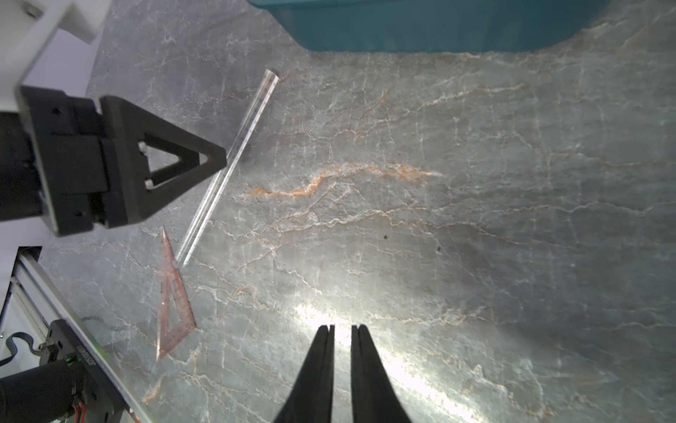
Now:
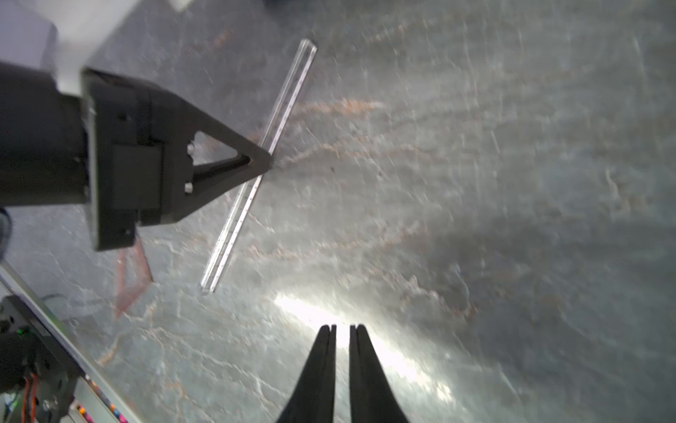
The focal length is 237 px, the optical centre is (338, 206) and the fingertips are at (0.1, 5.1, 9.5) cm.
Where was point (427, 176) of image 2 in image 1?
[492, 257]
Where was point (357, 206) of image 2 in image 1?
[413, 280]
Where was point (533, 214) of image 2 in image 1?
[620, 315]
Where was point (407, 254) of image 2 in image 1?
[470, 340]
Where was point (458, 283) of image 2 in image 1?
[530, 381]
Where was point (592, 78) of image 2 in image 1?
out of view
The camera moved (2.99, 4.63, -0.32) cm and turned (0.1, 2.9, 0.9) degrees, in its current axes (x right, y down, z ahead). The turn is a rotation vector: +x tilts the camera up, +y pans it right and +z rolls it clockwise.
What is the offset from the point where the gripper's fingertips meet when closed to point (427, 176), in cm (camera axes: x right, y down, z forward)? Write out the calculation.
In image 1: (492, 257)
Lens distortion: small
Without the rotation = (492, 257) rotated by (-0.1, -2.9, -0.9) degrees = (476, 254)
Parallax in y = 254 - 176 = 78 px
Pixels from centre = 254 - 206 = 48 px
Depth = (focal length · move down - pixels from centre · move ahead) / parallax = (237 · 4.63 - 48 · (-0.32)) / 78 = (1097.31 - (-15.36)) / 78 = 1112.67 / 78 = 14.3 cm
Right of the camera = (x - centre x) · depth / focal length = (427 - 338) · 14.3 / 237 = 5.4 cm
Down from the camera = (y - centre y) · depth / focal length = (176 - 206) · 14.3 / 237 = -1.8 cm
From the fingertips = (right, down, depth) - fingertips = (5.4, -1.8, 14.3) - (0.1, 5.1, 9.5) = (5.3, -6.9, 4.8) cm
Between the fingers? no
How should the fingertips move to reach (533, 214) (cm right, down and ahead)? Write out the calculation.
In image 1: (620, 315)
Lens distortion: small
Without the rotation = (620, 315) rotated by (-0.1, -2.9, -0.9) degrees = (594, 305)
Parallax in y = 305 - 214 = 91 px
Pixels from centre = 305 - 206 = 99 px
Depth = (focal length · move down - pixels from centre · move ahead) / parallax = (237 · 4.63 - 99 · (-0.32)) / 91 = (1097.31 - (-31.68)) / 91 = 1128.99 / 91 = 12.4 cm
Right of the camera = (x - centre x) · depth / focal length = (533 - 338) · 12.4 / 237 = 10.2 cm
Down from the camera = (y - centre y) · depth / focal length = (214 - 206) · 12.4 / 237 = 0.4 cm
From the fingertips = (right, down, depth) - fingertips = (10.2, 0.4, 12.4) - (0.1, 5.1, 9.5) = (10.1, -4.7, 2.9) cm
Between the fingers? no
